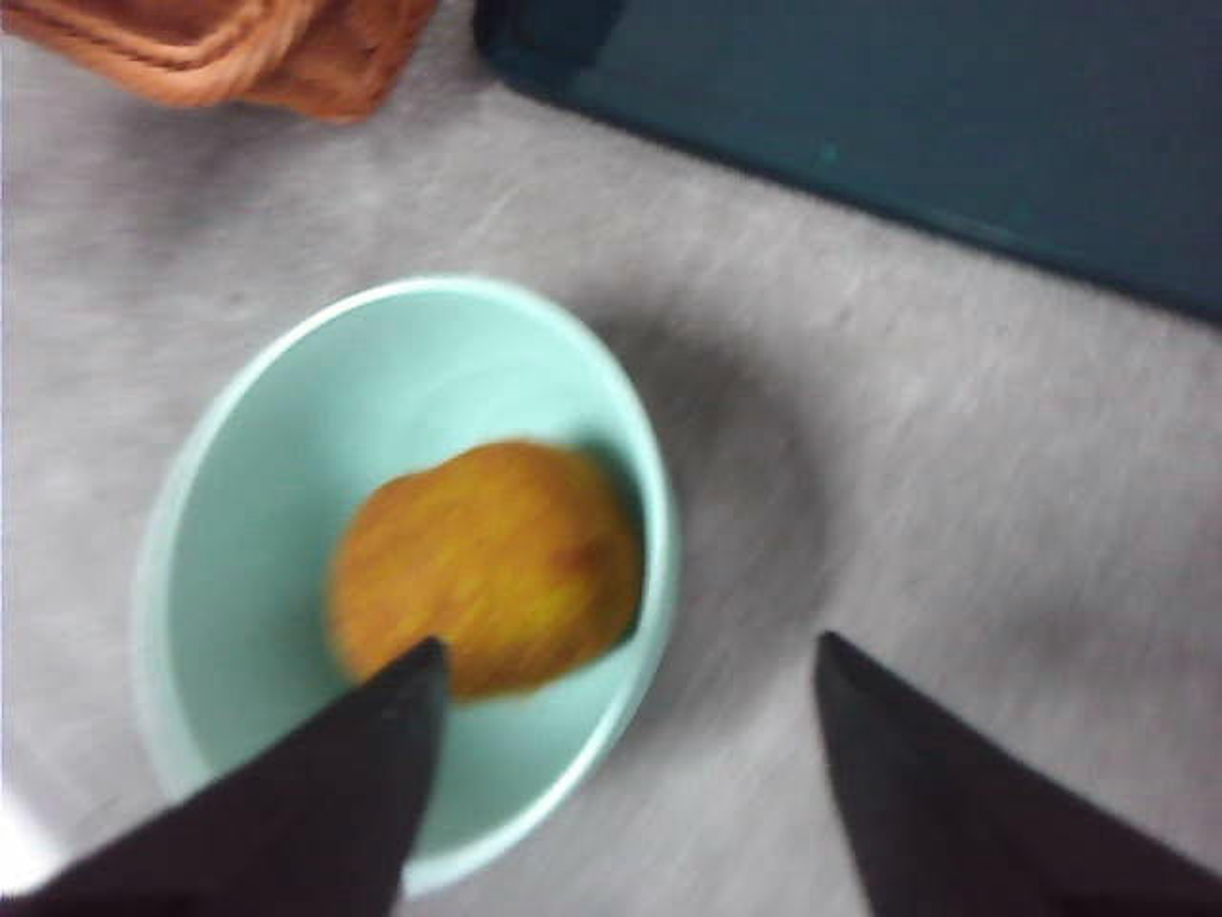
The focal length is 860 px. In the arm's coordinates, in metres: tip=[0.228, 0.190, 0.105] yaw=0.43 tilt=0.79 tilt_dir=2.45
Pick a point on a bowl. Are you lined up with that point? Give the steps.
Bowl: at (417, 371)
Going straight down, the gripper lands at: (770, 693)
Gap right in the image ≈ -0.079 m
Gap up in the image ≈ 0.077 m
Image right, in the arm's axes = (cos(yaw), sin(yaw)) = (cos(0.43), sin(0.43)) = (0.909, 0.417)
Image up, in the arm's axes = (-sin(yaw), cos(yaw)) = (-0.417, 0.909)
Move = gap right × image right + gap up × image up = -0.079 × (0.909, 0.417) + 0.077 × (-0.417, 0.909) = (-0.104, 0.037) m
Goal = tip + move = (0.228, 0.190) + (-0.104, 0.037) = (0.124, 0.227) m
Distance to move = √((-0.104)² + 0.037²) = 0.110 m
Lined up (within 0.02 m)? 0.110 ≥ 0.02, so no
